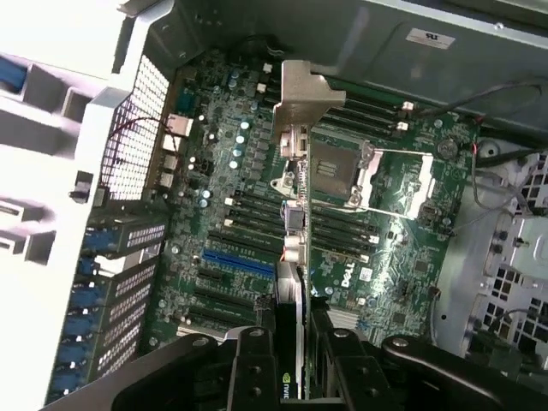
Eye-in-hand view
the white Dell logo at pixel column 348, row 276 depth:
347 mm.
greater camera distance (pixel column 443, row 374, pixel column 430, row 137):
Pixel column 430, row 137.
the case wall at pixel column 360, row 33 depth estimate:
253 mm.
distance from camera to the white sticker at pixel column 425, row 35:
232 mm.
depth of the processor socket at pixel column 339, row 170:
342 mm.
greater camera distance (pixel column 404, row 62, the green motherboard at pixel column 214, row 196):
The green motherboard at pixel column 214, row 196.
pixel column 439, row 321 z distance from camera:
360 mm.
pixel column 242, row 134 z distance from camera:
344 mm.
